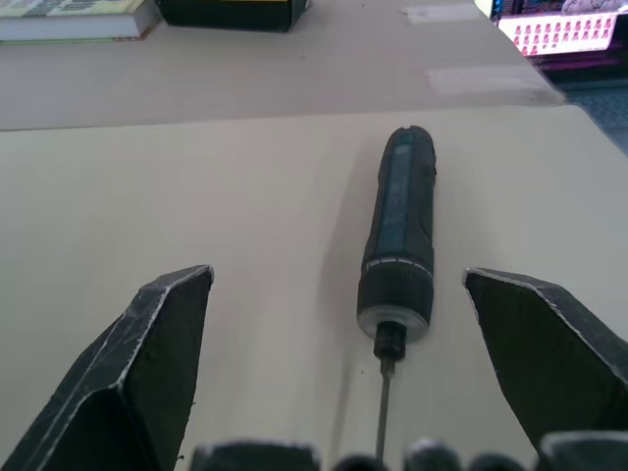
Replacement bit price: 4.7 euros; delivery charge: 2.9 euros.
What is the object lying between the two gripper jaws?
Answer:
It is a screwdriver with a thick, dark handle.
For the log: distance between the surface at (173, 26) and the surface at (154, 288)? Tell me briefly.
Answer:
Close to 0.579 metres.
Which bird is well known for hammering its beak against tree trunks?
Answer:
The woodpecker
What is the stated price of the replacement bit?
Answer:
4.7 euros
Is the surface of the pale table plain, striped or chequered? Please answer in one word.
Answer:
Plain
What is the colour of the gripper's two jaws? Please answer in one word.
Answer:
Black
I'd like the distance from the camera to the surface at (576, 117). Answer in a sentence.
Answer:
The depth is 0.346 metres.
how far the electric screwdriver located at (399, 236) from the surface at (318, 186)
Tell me briefly.
Answer:
Around 0.101 metres.
Which is the more faraway one, the electric screwdriver located at (399, 236) or the surface at (154, 288)? Answer in a sentence.
Answer:
The electric screwdriver located at (399, 236) is the more distant one.
